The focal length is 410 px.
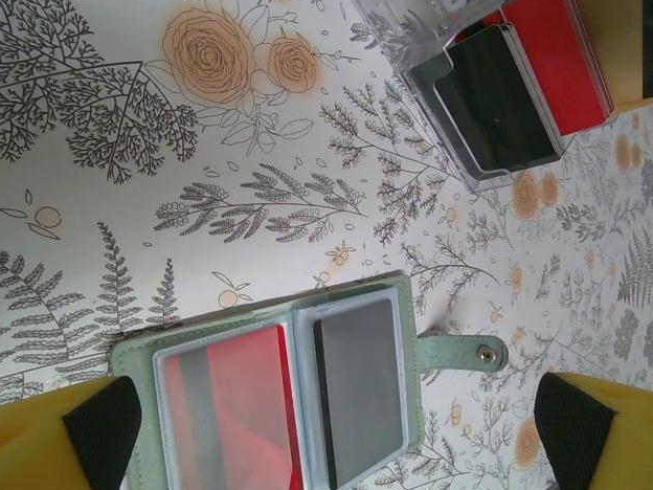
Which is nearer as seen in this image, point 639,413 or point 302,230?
point 639,413

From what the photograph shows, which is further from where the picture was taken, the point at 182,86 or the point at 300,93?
the point at 300,93

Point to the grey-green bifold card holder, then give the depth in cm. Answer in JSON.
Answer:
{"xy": [134, 365], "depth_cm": 15.3}

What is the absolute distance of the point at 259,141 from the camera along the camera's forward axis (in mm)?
186

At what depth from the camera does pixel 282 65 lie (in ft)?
0.634

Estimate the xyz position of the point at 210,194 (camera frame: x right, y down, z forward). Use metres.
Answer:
(-0.049, -0.022, 0.173)

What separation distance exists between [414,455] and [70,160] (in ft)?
0.794

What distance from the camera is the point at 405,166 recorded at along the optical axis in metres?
0.243

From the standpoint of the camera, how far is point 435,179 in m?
0.260

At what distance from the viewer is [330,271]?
21.1cm

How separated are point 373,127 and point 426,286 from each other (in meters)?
0.103

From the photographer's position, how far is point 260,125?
0.187 m

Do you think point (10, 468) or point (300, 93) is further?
point (300, 93)

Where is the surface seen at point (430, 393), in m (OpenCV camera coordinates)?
(0.067, 0.095, 0.259)

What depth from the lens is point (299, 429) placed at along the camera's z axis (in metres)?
0.192

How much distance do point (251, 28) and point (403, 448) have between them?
233 millimetres

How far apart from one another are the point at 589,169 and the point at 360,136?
297 mm

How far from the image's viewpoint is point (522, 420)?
326 millimetres

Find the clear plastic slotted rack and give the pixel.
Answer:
[403,24]
